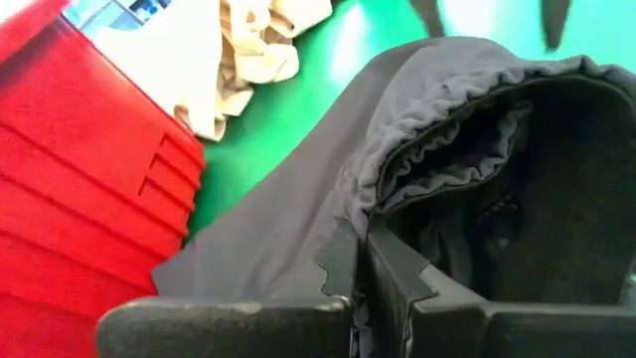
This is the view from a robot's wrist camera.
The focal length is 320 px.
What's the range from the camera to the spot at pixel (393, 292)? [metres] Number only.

0.067

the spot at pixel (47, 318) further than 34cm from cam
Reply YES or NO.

NO

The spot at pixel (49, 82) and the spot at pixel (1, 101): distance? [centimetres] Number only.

4.5

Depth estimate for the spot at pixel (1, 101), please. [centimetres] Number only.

21.8

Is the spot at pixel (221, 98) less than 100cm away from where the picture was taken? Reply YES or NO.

YES

